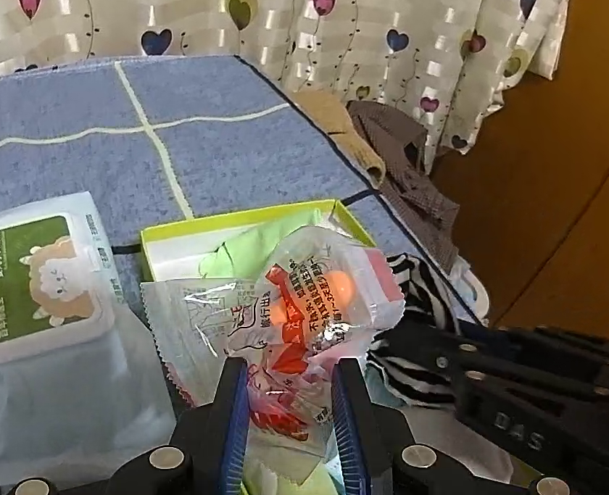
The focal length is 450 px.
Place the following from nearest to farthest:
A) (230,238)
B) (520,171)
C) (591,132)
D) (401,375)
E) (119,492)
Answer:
(119,492) < (401,375) < (230,238) < (591,132) < (520,171)

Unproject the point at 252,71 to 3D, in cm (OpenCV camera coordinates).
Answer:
(-6.4, -22.3, 53.3)

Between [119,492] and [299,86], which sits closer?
[119,492]

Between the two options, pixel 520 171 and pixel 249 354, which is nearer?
pixel 249 354

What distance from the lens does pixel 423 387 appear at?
204 millimetres

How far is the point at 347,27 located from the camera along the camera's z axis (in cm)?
75.4

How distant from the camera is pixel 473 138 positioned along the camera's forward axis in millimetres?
931

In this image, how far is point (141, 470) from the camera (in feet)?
0.232

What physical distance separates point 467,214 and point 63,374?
106.2 centimetres

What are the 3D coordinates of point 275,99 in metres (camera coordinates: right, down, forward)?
(-0.032, -0.167, 0.485)

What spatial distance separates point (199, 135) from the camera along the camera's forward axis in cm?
41.0

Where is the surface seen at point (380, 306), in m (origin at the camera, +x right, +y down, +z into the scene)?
(0.021, 0.016, 0.119)

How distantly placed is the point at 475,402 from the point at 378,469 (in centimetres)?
8.0

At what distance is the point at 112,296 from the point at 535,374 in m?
0.178

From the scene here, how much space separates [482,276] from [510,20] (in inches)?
24.88

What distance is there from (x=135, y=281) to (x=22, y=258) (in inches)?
3.79

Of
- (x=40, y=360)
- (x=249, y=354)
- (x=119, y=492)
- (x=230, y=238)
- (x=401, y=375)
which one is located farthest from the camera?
(x=230, y=238)

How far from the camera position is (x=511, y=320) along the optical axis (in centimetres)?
104.2

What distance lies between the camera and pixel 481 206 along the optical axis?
1039 millimetres

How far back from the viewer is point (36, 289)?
0.173m

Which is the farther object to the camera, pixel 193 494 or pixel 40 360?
pixel 40 360

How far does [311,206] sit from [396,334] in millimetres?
146

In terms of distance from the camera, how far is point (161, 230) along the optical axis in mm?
271
